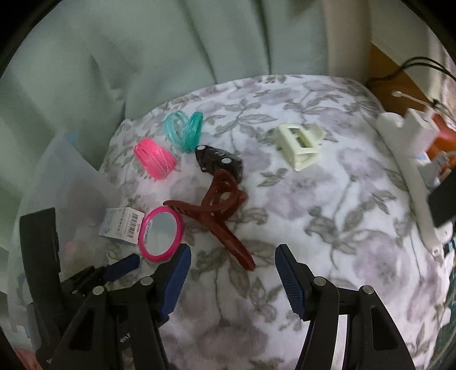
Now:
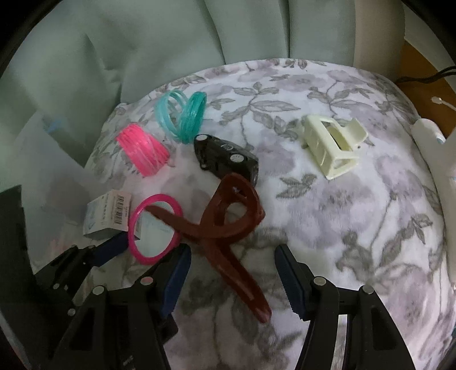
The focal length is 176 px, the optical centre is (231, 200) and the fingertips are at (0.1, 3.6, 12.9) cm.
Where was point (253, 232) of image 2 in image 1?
[240, 210]
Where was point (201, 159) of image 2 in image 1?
[201, 164]
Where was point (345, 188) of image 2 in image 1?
[311, 176]
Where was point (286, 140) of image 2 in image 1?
[265, 145]
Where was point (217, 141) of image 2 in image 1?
[212, 149]
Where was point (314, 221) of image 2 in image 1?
[286, 201]
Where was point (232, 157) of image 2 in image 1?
[222, 160]
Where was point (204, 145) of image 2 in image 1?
[203, 153]
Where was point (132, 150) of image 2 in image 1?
[148, 158]
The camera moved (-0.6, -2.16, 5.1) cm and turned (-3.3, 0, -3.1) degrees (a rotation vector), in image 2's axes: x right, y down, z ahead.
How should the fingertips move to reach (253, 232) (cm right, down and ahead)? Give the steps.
Match in image 1: (240, 210)
Lens distortion: small
With the camera's turn undone = (240, 210) rotated by (3.3, 0, 3.1) degrees = (240, 200)
Parallax in y = 200 − 232 = -32 px
Pixels from centre = 200 − 200 = 0 px
Depth = (focal length × move down − pixels from centre × move ahead) ÷ parallax = (176 × (-2.16) − 0 × 5.1) ÷ (-32) = (-380.16 − 0) ÷ (-32) = -380.16 ÷ (-32) = 11.9 cm
Right of the camera = (x − centre x) × depth ÷ focal length = (253 − 231) × 11.9 ÷ 176 = 1.5 cm
Down from the camera = (y − centre y) × depth ÷ focal length = (232 − 200) × 11.9 ÷ 176 = 2.2 cm
From the fingertips = (right, down, depth) − fingertips = (1.5, 2.2, 11.9) − (0.1, 3.6, 12.9) = (1.4, -1.4, -1.0) cm
Between the fingers? maybe
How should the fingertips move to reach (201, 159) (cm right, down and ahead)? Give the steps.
Match in image 1: (201, 164)
Lens distortion: small
With the camera's turn undone = (201, 164) rotated by (3.3, 0, 3.1) degrees = (203, 152)
Parallax in y = 152 − 159 = -7 px, too small to triangulate
Depth by eye ≈ 15.6 cm
Right of the camera ≈ -2.7 cm
Down from the camera ≈ -3.8 cm
From the fingertips = (right, down, depth) − fingertips = (-2.7, -3.8, 15.6) − (0.1, 3.6, 12.9) = (-2.8, -7.4, 2.7) cm
Between the fingers? no
